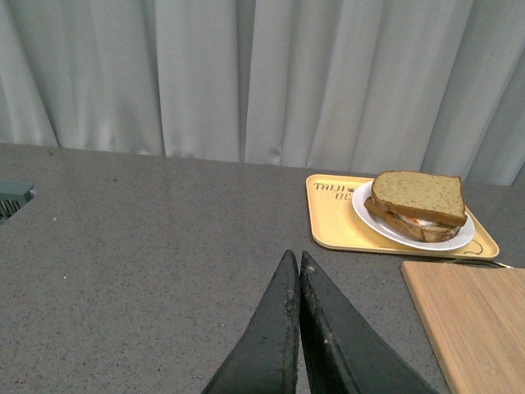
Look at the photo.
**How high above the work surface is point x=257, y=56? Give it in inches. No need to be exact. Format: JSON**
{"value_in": 9}

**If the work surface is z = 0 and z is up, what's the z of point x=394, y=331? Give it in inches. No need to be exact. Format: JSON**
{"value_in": 0}

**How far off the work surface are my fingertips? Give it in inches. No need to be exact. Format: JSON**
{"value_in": 11}

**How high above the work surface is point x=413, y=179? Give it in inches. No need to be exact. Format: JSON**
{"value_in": 3}

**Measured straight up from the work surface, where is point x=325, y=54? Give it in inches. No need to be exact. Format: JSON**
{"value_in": 10}

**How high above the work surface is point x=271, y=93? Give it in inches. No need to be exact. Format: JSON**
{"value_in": 7}

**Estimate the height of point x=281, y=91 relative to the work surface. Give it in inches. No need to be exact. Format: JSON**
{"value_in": 7}

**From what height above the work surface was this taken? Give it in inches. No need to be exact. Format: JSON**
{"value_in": 13}

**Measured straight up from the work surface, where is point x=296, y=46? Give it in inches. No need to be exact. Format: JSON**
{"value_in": 10}

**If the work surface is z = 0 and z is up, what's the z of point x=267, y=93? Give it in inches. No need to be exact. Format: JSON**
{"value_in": 7}

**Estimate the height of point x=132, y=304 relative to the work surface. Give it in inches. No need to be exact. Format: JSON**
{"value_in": 0}

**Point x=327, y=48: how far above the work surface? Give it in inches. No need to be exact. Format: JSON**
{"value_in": 10}

